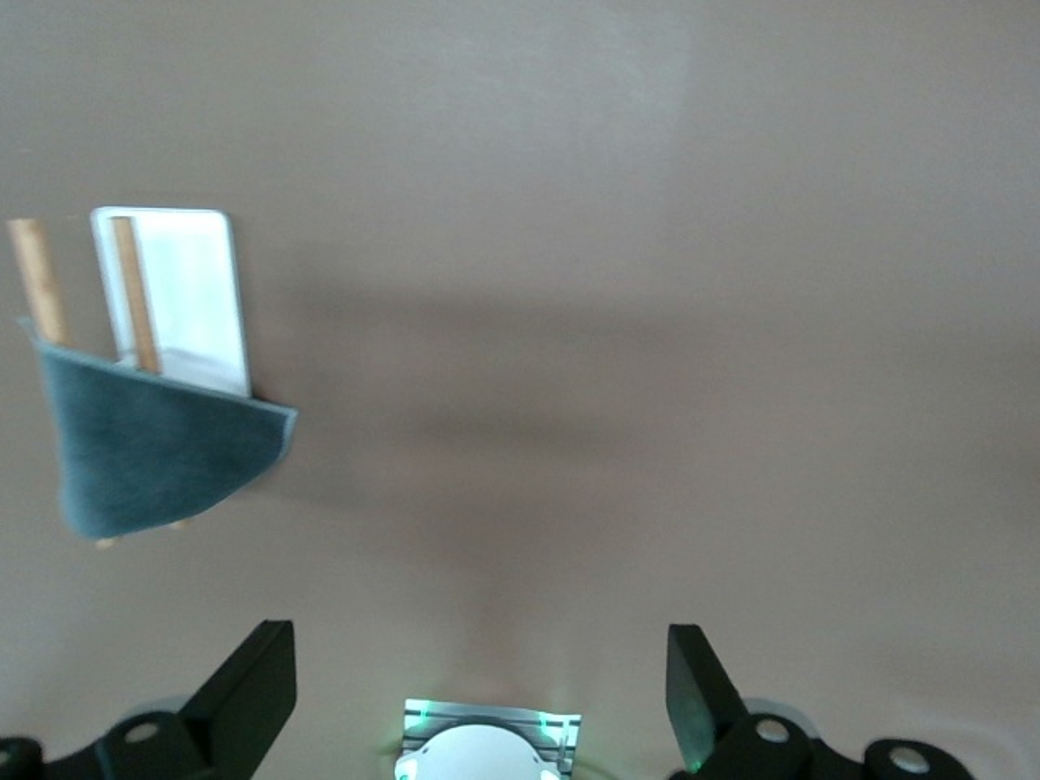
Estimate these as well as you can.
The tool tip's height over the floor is 400 millimetres.
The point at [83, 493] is 140 millimetres above the floor.
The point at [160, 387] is 104 millimetres above the floor.
